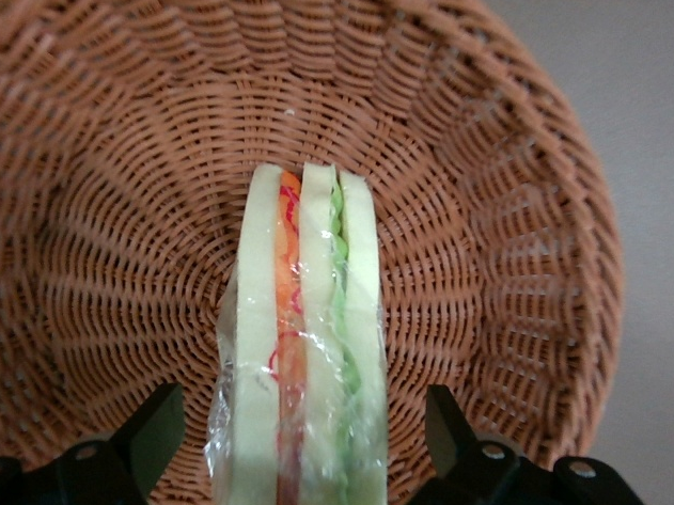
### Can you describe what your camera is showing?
My camera looks down into a brown woven basket holding a sandwich in clear plastic wrap, with my black gripper fingers at the bottom of the view.

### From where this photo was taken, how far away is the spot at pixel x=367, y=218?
0.152m

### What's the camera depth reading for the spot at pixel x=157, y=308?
0.201m

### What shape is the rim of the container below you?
The rim is rounded.

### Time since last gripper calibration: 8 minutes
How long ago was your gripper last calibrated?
8 minutes ago.

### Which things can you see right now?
I can see a wrapped sandwich, a woven basket, a grey surface and my two dark gripper fingers.

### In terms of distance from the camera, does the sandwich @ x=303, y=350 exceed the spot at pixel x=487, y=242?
no

